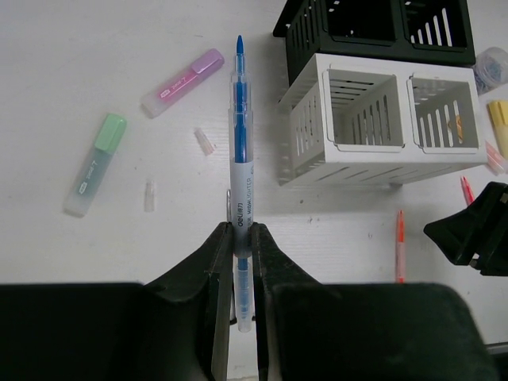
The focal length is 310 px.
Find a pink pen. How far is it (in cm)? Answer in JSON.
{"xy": [155, 102], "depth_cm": 37.2}
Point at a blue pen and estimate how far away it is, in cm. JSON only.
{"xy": [240, 113], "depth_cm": 11.9}
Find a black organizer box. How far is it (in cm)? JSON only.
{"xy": [389, 29], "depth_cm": 32.3}
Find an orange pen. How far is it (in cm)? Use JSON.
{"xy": [401, 236], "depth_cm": 42.9}
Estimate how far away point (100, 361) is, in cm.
3.1
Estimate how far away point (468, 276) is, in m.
0.45
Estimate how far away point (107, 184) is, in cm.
35.2
